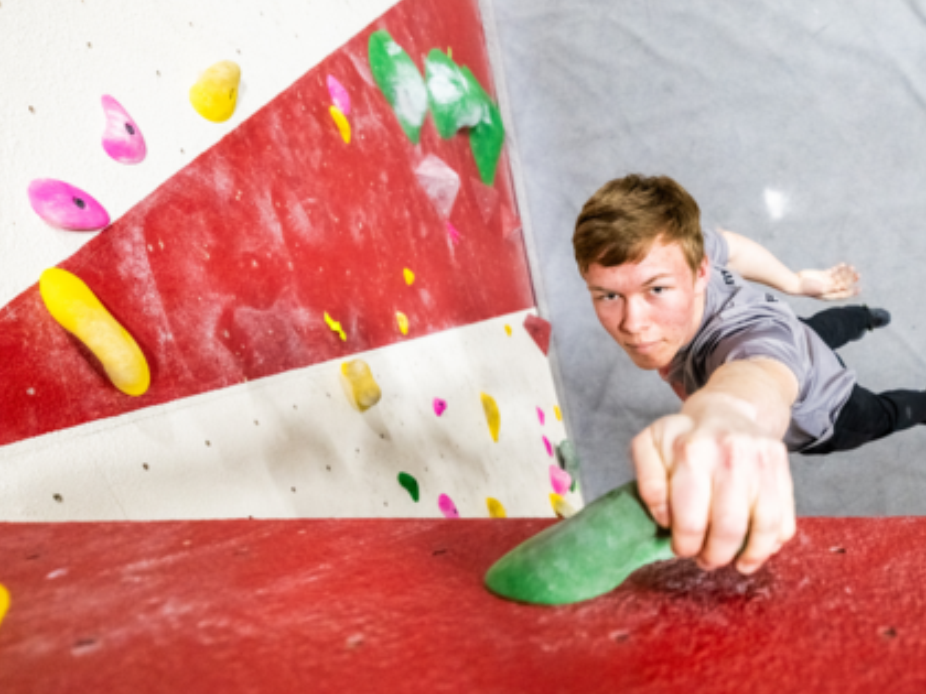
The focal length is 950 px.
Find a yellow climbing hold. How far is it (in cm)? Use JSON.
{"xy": [95, 329], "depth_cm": 98.8}
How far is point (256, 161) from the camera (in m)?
1.335
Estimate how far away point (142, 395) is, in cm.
105.9
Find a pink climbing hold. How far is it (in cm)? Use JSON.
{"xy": [67, 205], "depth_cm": 98.5}
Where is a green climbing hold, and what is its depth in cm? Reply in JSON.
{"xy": [583, 554], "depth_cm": 62.8}
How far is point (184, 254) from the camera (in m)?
1.161
